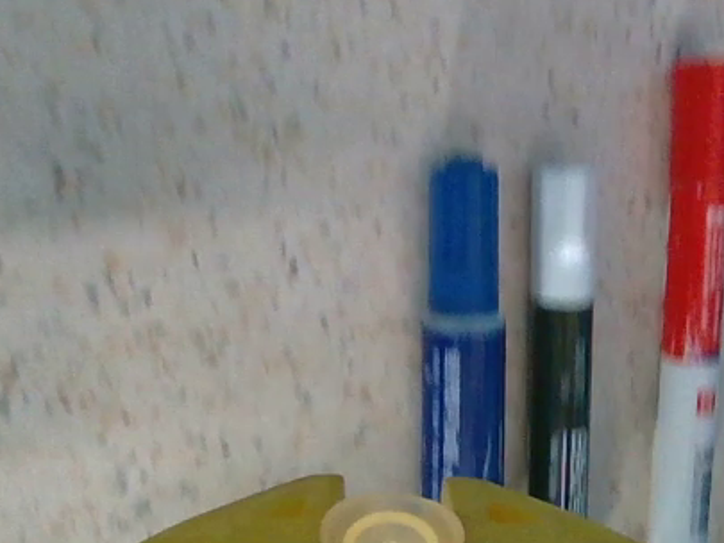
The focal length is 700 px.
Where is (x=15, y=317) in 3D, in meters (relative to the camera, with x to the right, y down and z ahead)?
(-0.066, 0.009, 0.135)

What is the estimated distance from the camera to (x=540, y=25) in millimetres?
161

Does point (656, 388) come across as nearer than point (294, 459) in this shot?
No

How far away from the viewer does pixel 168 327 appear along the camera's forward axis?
0.14 meters

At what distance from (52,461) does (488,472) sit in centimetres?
9.1

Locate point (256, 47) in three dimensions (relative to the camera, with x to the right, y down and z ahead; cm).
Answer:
(-2.1, -4.5, 14.1)

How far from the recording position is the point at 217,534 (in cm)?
7.4

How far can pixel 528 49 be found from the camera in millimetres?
161

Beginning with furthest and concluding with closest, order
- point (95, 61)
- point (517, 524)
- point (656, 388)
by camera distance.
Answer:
point (656, 388)
point (95, 61)
point (517, 524)

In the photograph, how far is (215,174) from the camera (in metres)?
0.14

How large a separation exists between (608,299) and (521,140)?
4.9cm

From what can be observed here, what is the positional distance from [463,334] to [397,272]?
22 mm

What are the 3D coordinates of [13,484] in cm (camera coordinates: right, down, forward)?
(-6.9, 4.2, 14.0)

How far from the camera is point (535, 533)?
7.3cm

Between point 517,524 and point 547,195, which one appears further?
point 547,195

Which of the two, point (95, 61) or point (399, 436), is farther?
point (399, 436)

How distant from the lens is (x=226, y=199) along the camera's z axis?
14.4 centimetres

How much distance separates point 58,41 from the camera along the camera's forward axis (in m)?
0.13

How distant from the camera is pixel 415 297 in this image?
0.16 meters

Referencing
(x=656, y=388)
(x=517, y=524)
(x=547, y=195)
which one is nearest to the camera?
(x=517, y=524)

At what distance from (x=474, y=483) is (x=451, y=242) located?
0.07 meters

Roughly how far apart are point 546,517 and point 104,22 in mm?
115
